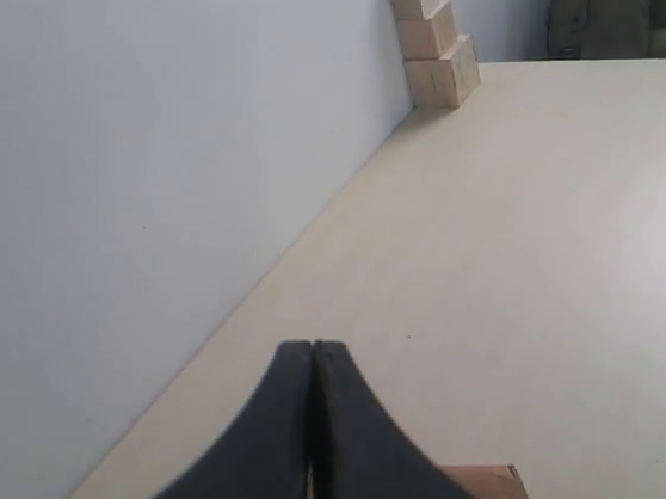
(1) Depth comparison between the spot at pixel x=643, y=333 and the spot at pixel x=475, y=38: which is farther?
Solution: The spot at pixel x=475, y=38
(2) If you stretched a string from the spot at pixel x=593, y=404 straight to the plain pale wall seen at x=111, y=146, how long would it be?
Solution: 468 mm
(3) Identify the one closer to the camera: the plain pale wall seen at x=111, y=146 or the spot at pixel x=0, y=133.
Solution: The spot at pixel x=0, y=133
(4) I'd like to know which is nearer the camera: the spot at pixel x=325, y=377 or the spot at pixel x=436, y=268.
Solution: The spot at pixel x=325, y=377
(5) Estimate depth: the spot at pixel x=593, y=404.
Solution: 487 mm
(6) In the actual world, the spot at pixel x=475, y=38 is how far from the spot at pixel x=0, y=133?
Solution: 888 mm
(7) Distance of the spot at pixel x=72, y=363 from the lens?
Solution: 550 mm
